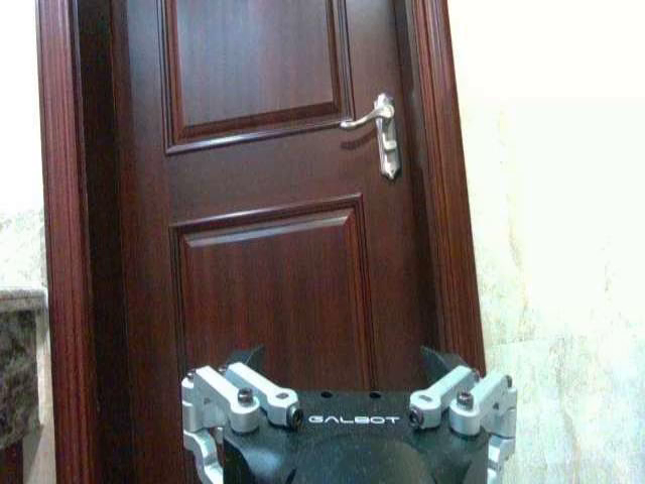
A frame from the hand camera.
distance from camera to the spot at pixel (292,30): 75.8 centimeters
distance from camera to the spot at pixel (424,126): 63.5 centimeters
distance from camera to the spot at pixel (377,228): 71.8 centimeters
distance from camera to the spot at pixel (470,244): 60.3 centimeters
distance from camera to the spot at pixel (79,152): 64.4 centimeters
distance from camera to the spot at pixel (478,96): 63.3 centimeters
